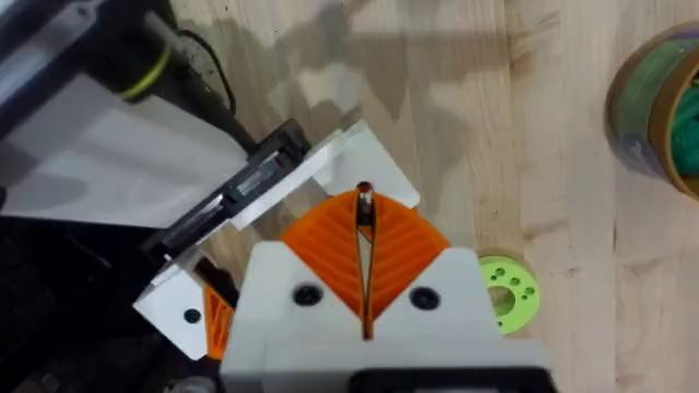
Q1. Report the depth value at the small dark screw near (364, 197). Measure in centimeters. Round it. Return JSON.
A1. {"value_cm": 19}

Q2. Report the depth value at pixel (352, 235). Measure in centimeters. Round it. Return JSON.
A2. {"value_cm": 17}

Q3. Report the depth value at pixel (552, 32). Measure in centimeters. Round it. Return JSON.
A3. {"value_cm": 35}

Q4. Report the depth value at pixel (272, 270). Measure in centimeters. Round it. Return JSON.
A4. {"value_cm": 15}

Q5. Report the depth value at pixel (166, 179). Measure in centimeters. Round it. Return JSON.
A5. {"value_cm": 17}

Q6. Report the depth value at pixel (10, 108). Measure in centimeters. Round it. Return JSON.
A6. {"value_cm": 9}

